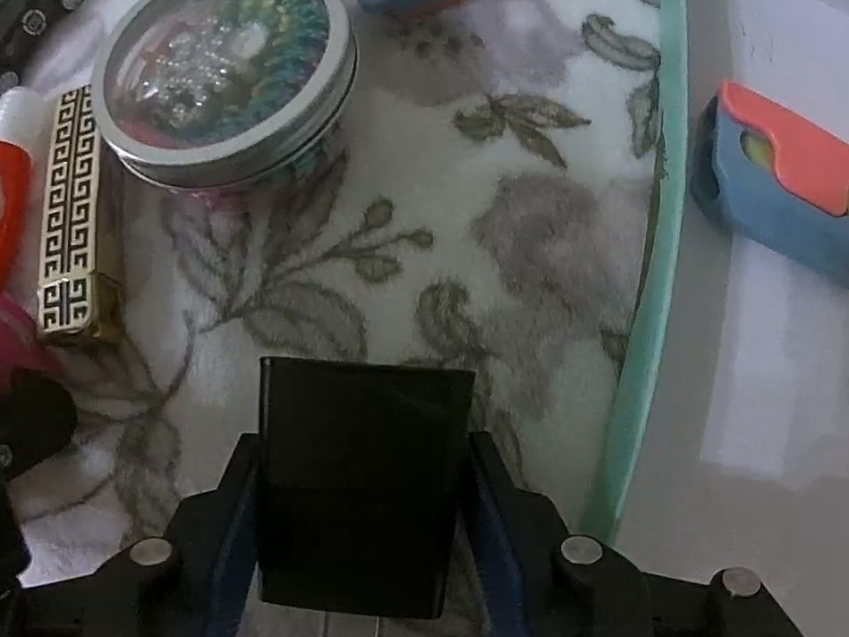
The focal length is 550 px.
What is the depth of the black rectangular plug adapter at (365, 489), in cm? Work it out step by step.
Actual size: about 3.8 cm
Opposite edges: (260, 482), (456, 496)
Size in pixels = sqrt((456 - 260)^2 + (496 - 482)^2) = 196 px
Distance = focal length * actual size / size in pixels = 550 * 3.8 / 196 = 10.7 cm
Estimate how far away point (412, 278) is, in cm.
13.5
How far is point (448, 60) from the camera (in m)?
0.149
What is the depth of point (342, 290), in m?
0.137
